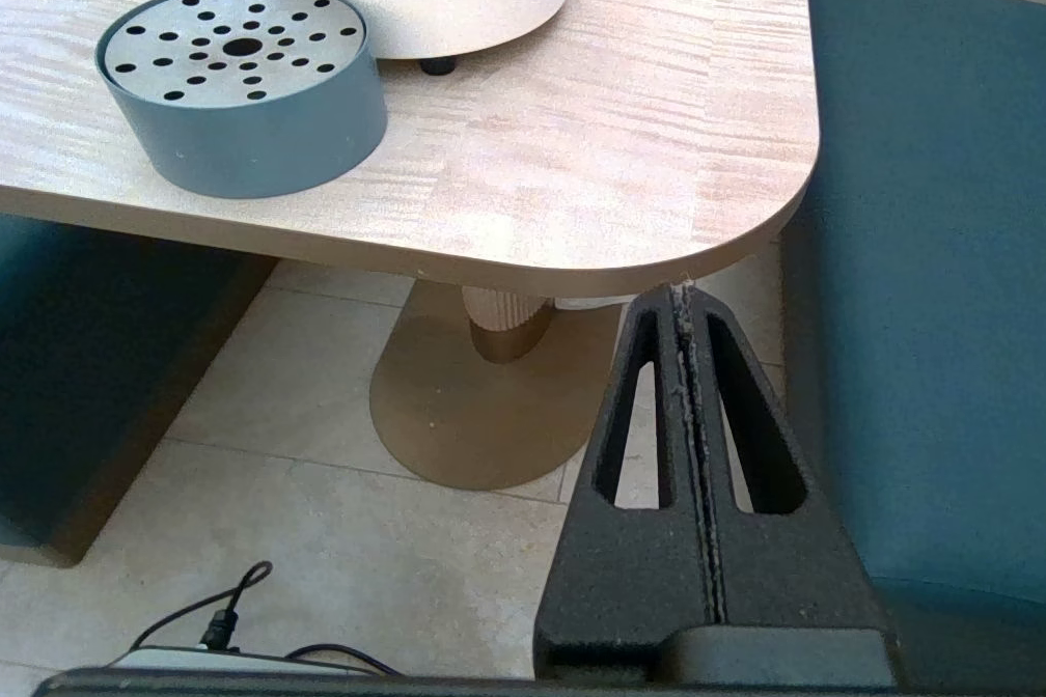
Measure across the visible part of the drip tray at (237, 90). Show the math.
Real span ~ 11.5 cm
Opposite edges: (123, 115), (375, 61)
Span in pixels = sqrt((375 - 123)**2 + (115 - 61)**2) = 258 px
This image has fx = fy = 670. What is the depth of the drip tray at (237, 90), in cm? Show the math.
Depth = focal length * real span / span in pixels = 670 * 11.5 / 258 = 29.9 cm
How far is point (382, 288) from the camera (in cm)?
122.2
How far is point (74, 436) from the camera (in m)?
0.82
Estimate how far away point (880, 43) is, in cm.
109.3
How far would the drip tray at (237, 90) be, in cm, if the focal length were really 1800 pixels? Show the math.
Depth = focal length * real span / span in pixels = 1800 * 11.5 / 258 = 80.2 cm
